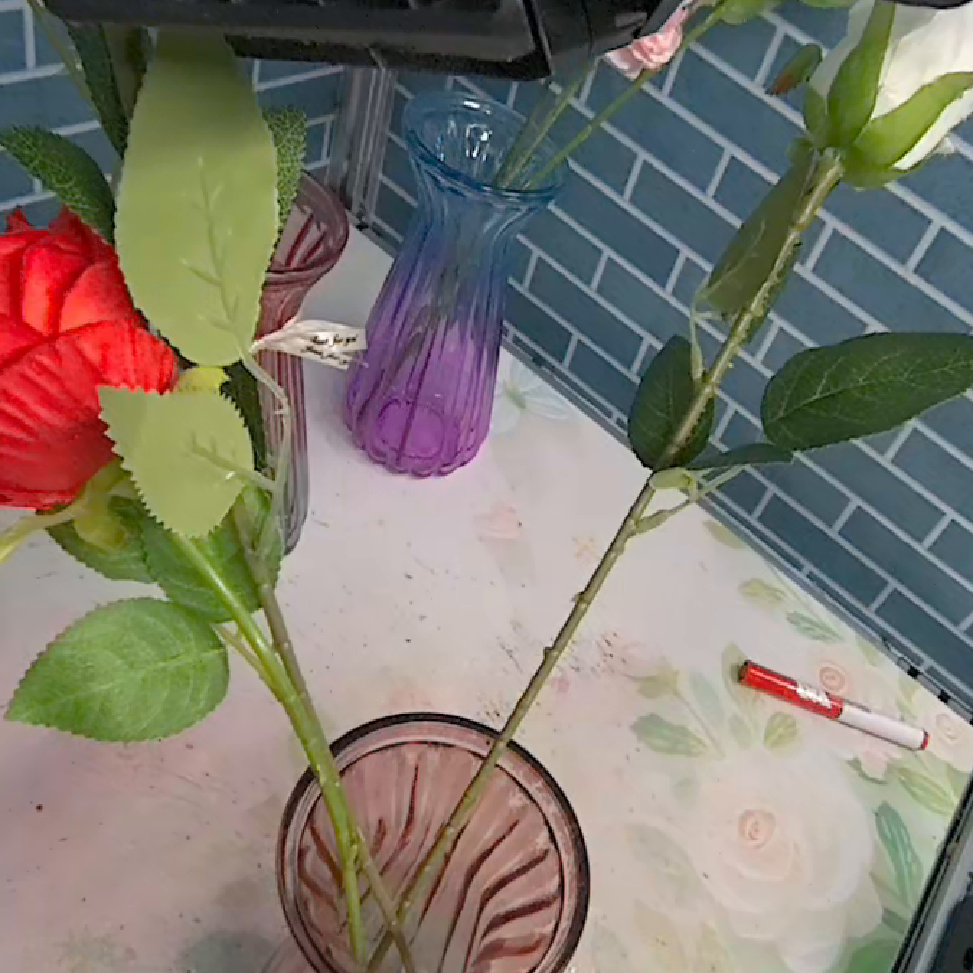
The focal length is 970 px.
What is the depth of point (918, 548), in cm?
78.7
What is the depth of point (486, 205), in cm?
55.9
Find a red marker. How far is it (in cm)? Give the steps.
Pixel: (832, 707)
Edges: (740, 670), (927, 746)
Span in the image = √((927 - 740)² + (746 - 670)²) = 202 px
Physical span ≈ 15.1 cm
Distance from the camera = focal length · physical span / span in the image = 970 · 15.1 / 202 = 72.5 cm
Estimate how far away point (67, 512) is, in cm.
21.4
